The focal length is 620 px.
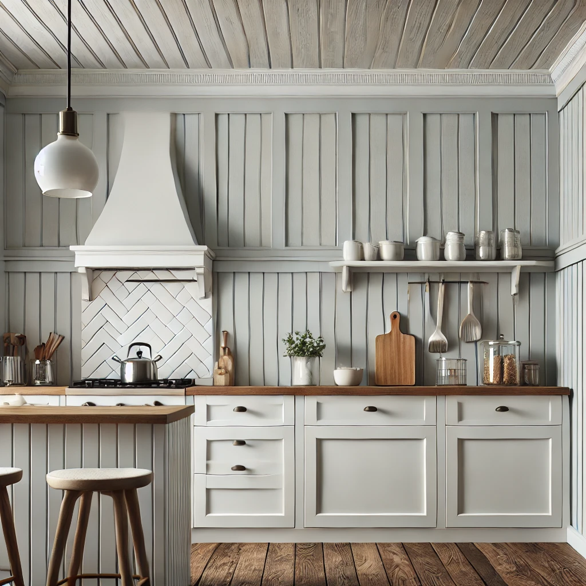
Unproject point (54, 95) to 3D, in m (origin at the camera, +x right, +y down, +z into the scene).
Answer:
(-1.57, -1.30, 4.06)

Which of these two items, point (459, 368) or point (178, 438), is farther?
point (459, 368)

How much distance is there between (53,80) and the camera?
4031 mm

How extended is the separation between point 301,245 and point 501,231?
1266 mm

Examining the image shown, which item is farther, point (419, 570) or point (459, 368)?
point (459, 368)

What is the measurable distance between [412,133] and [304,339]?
1.51 metres

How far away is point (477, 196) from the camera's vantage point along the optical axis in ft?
13.1

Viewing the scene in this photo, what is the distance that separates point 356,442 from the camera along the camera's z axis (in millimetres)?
3551

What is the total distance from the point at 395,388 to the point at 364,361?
44 cm

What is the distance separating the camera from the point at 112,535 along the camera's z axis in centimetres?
241

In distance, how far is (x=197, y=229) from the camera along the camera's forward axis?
159 inches

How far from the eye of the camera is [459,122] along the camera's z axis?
4.02 metres

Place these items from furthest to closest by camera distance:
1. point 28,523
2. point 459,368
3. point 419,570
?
point 459,368
point 419,570
point 28,523

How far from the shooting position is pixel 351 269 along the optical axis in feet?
12.8

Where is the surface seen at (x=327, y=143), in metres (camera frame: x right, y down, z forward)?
(0.22, -0.97, 4.04)

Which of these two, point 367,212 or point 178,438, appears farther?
point 367,212

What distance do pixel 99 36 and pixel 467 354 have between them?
292cm

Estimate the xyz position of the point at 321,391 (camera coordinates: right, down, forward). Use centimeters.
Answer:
(16, 56, 354)

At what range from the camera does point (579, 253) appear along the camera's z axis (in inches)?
138

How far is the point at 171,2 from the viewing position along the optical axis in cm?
313

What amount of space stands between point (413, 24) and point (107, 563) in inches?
119

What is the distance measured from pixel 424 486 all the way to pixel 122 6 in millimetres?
3075

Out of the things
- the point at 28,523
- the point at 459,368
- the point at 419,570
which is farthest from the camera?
the point at 459,368
